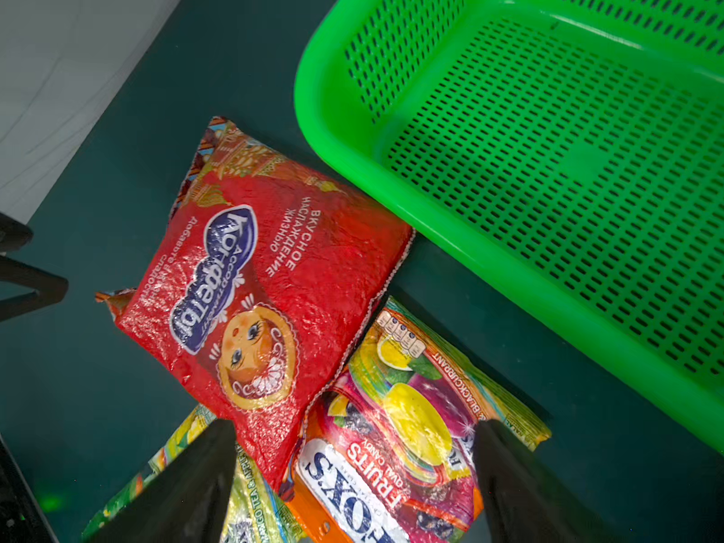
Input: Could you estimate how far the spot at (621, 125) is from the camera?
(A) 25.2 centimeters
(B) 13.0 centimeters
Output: A
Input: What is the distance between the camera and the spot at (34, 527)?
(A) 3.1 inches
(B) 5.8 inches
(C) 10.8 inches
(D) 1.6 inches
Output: C
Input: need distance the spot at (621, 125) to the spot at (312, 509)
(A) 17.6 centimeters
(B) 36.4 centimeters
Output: B
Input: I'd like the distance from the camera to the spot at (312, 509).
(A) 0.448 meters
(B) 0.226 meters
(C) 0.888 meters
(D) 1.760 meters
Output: B
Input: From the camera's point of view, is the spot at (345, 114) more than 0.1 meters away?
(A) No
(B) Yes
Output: B
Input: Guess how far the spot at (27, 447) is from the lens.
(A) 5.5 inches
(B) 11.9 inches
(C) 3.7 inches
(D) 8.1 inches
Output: B
